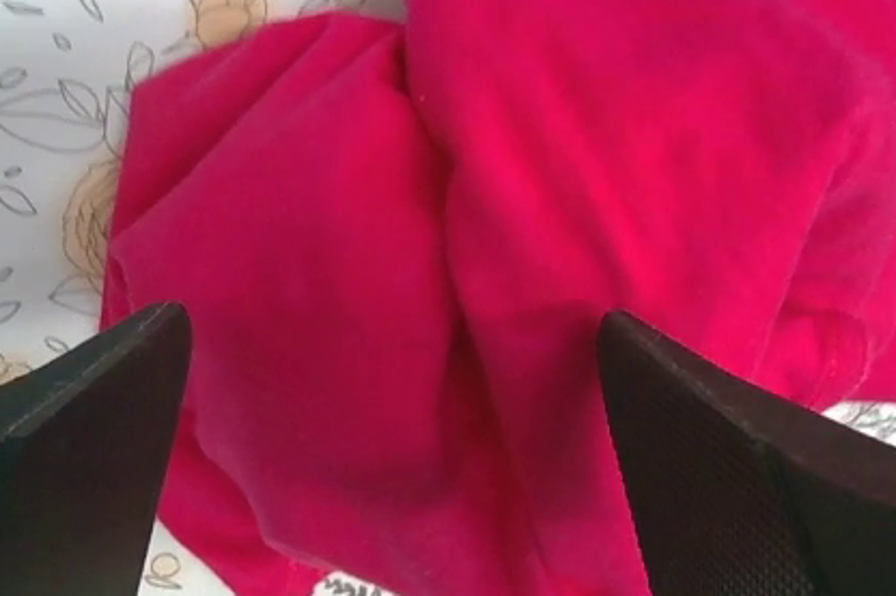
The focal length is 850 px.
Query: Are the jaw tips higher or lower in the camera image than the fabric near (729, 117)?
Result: lower
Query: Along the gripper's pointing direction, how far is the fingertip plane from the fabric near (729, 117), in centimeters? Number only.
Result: 2.9
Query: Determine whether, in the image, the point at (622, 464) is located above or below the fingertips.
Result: below
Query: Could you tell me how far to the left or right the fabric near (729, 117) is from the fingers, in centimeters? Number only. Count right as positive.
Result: +6.1
